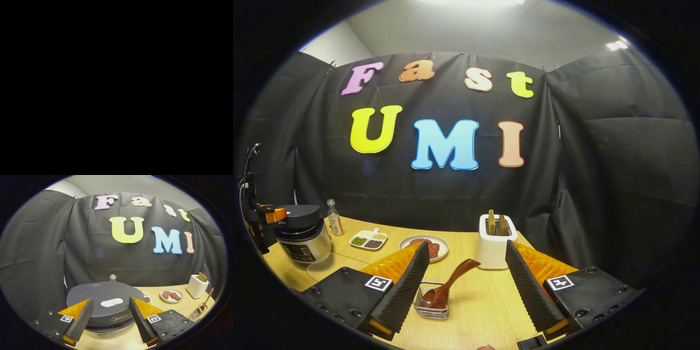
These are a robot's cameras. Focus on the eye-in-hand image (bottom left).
**distance camera the spot at pixel (86, 269)
(in centimeters)**
75.2 cm

**Which sits in front relative to the camera, the rice cooker at (101, 316) or the spot at pixel (46, 278)?**
The rice cooker at (101, 316)

**what is distance between the rice cooker at (101, 316) and the spot at pixel (88, 242)
(in centimeters)**
73.9 cm

**What's the depth to the spot at pixel (93, 213) (centimeters)?**
65.9 cm

**Does the spot at pixel (139, 222) fall at a range of less than 96 cm from the camera? Write 1 for yes and 0 for no.**
1

**For this image, determine the depth of the spot at pixel (66, 306). (in centimeters)**
66.4 cm

